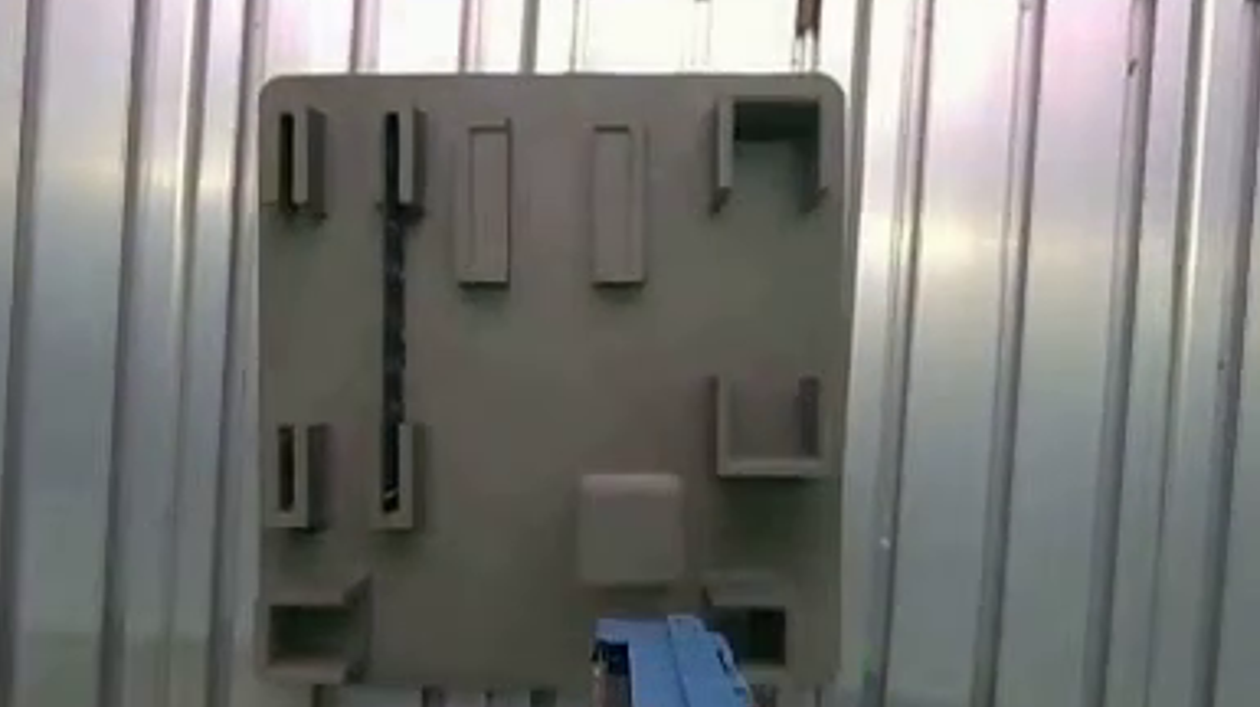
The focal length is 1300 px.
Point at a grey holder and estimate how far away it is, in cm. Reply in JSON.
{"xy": [554, 299], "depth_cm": 45.9}
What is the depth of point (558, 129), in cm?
45.8
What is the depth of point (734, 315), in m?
0.458
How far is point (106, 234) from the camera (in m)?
0.472
